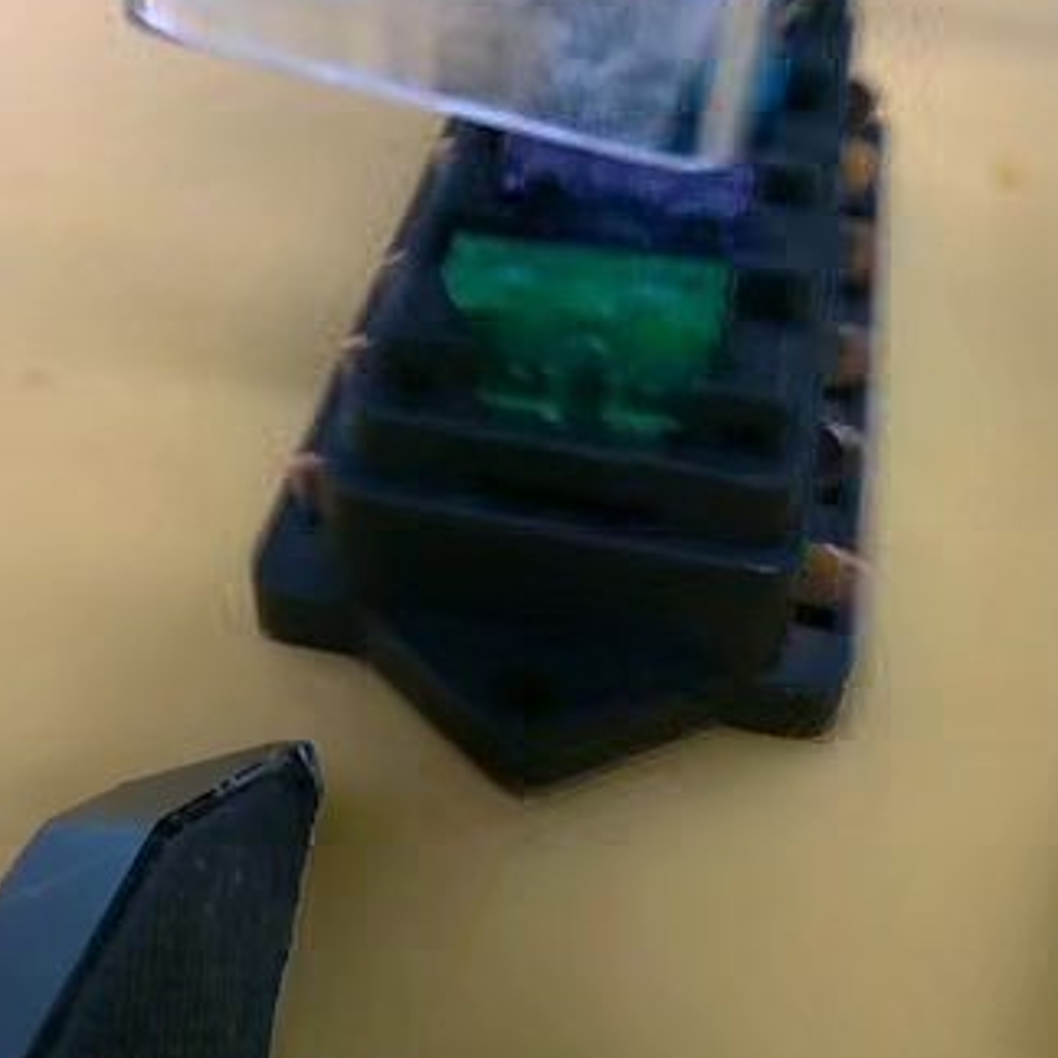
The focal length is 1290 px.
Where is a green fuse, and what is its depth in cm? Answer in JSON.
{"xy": [604, 329], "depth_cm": 10.0}
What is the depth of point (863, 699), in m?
0.12
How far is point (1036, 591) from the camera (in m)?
0.13
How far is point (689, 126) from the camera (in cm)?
8.6
